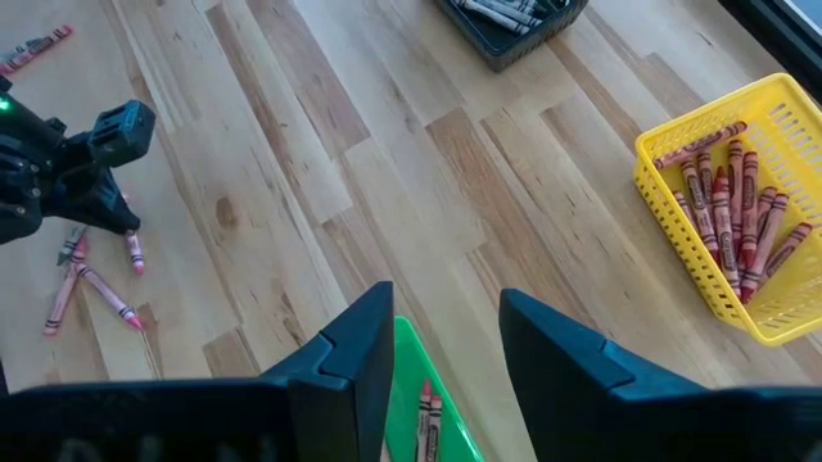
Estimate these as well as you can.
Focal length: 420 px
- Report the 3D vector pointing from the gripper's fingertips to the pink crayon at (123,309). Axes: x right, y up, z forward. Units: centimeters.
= -27.9, -5.2, 26.6
